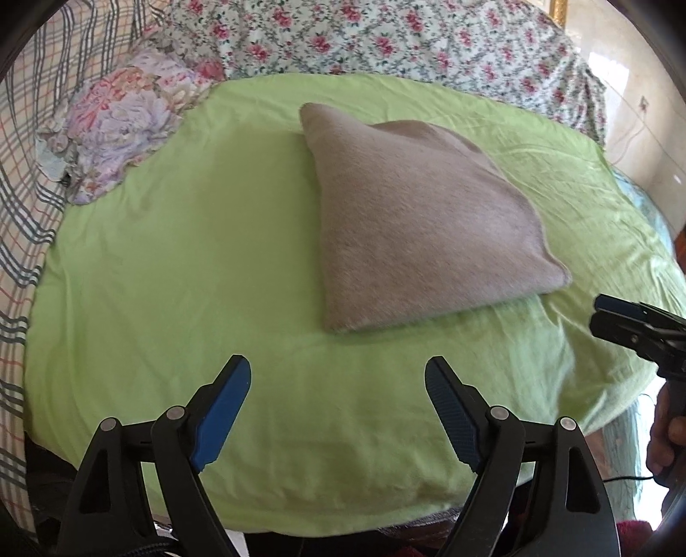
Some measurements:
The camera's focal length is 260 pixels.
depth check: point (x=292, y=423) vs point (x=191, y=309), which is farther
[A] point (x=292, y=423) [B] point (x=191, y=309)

B

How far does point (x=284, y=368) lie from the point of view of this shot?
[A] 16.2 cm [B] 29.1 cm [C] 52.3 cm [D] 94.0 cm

A

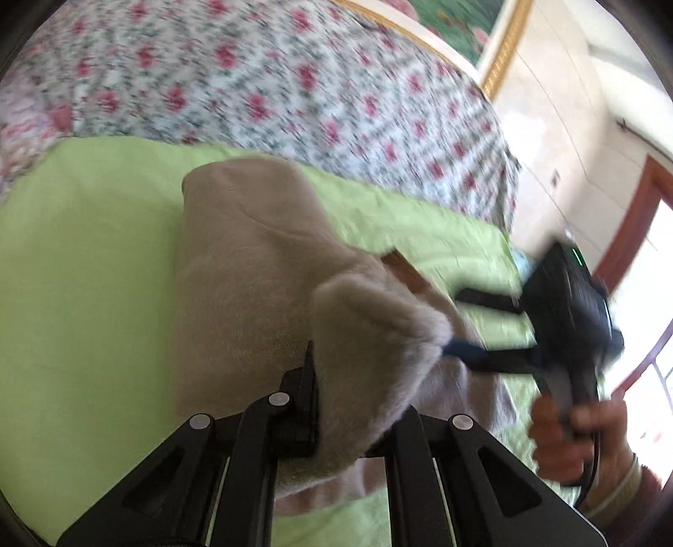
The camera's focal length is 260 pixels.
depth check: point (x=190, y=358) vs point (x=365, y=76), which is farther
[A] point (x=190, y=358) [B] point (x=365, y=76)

B

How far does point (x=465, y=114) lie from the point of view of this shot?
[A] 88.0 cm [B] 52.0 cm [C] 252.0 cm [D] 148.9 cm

B

